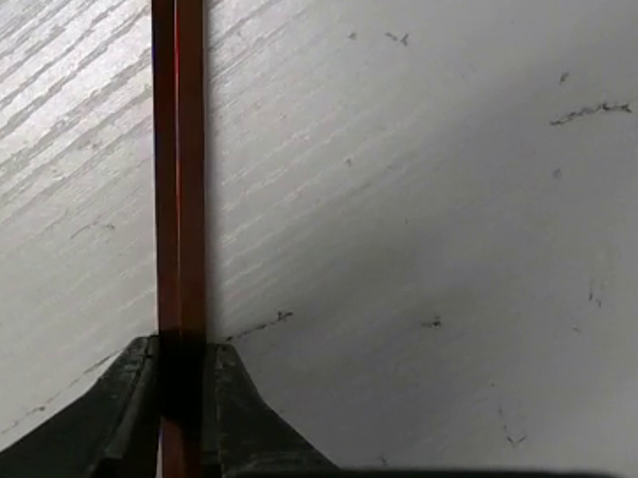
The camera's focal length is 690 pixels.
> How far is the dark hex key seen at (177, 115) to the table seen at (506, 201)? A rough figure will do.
7 cm
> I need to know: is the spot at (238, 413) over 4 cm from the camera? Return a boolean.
True
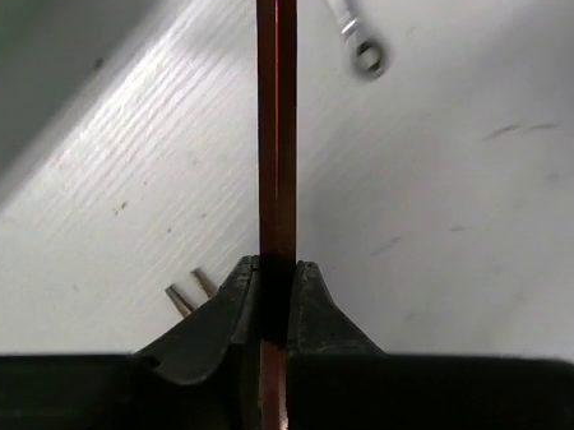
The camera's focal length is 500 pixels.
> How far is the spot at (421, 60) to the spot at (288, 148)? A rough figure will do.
13 cm
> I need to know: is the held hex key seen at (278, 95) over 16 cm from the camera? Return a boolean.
False
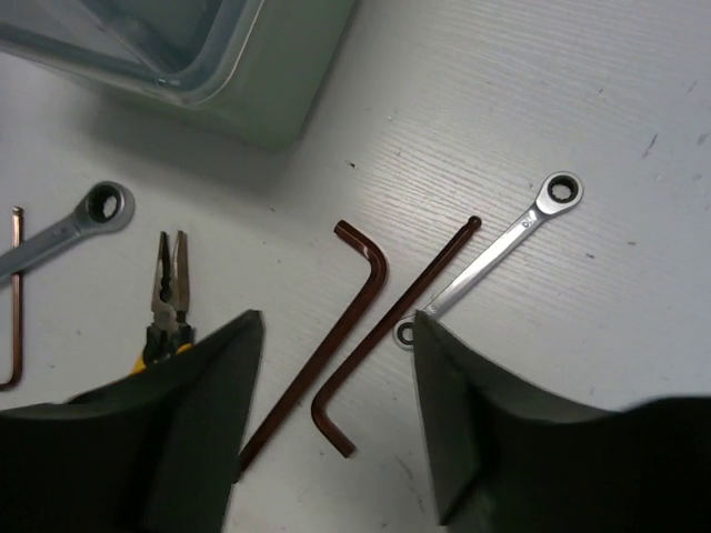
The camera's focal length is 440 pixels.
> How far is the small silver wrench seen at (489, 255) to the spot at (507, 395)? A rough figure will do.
18 cm
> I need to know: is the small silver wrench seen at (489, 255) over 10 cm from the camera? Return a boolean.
True
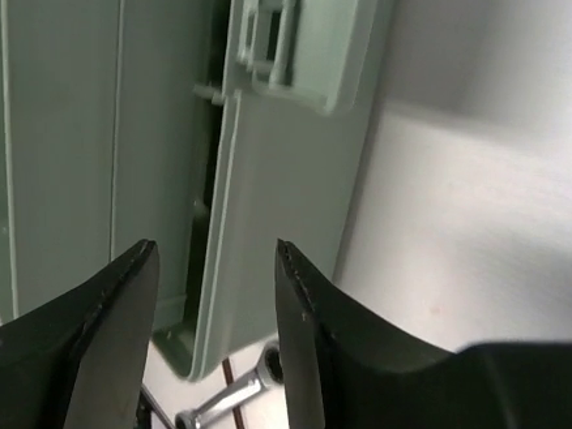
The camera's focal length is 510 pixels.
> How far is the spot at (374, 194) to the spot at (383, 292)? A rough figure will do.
6 cm
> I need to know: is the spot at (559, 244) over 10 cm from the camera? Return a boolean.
True
